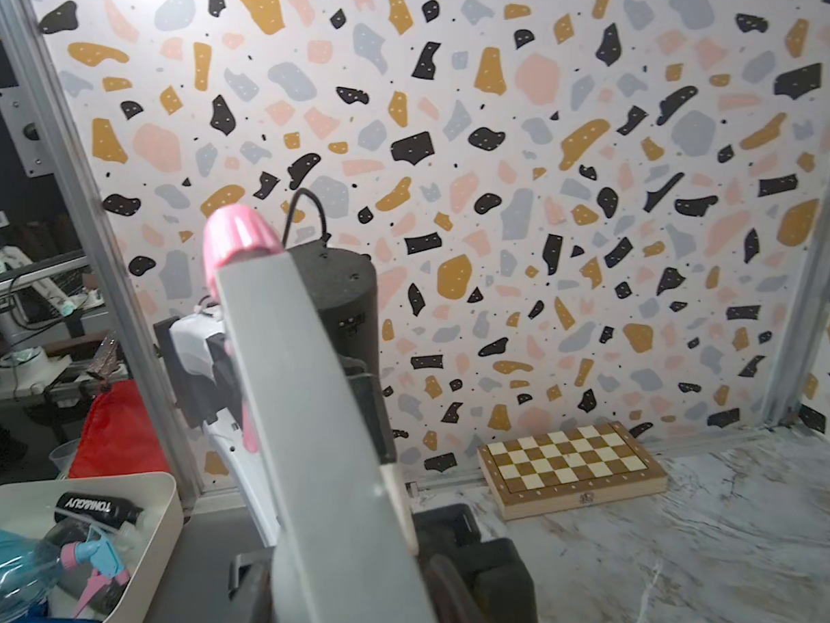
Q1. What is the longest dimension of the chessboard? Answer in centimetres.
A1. 24.6 cm or so.

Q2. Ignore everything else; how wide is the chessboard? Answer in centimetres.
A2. About 12.0 cm.

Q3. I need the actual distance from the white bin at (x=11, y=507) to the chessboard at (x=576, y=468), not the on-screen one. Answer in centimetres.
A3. approx 89.6 cm

